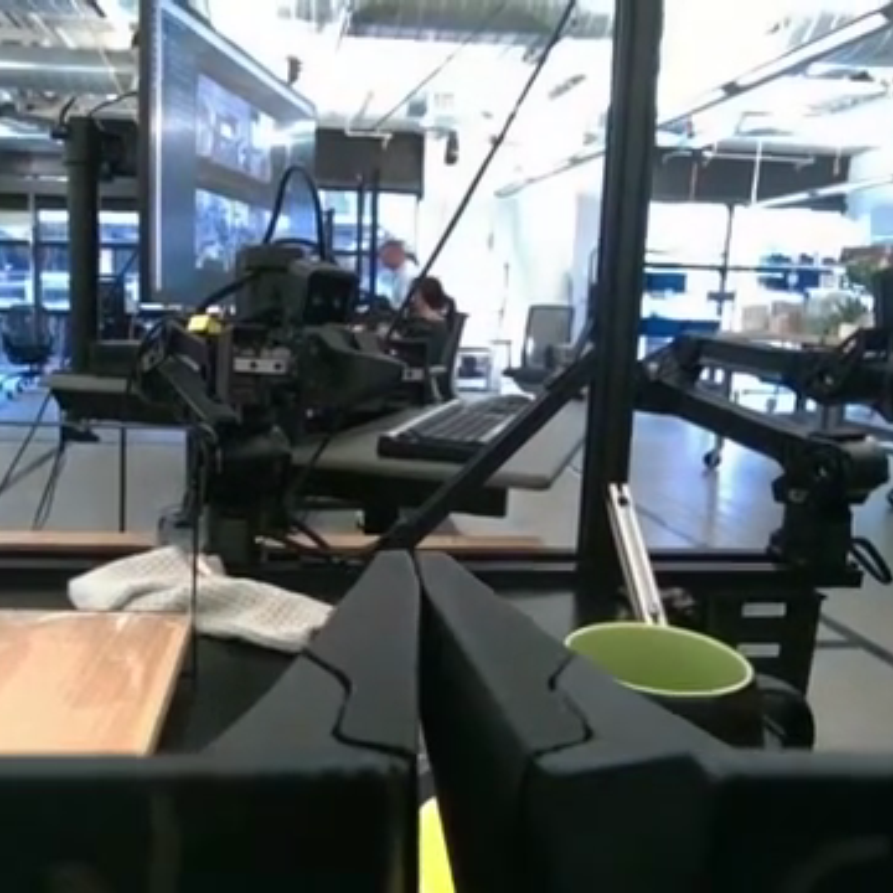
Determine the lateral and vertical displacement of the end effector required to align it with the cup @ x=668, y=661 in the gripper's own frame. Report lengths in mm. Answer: It's 155mm to the right and 182mm down.
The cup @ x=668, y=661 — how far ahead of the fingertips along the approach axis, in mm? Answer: 252mm in the pointing direction.
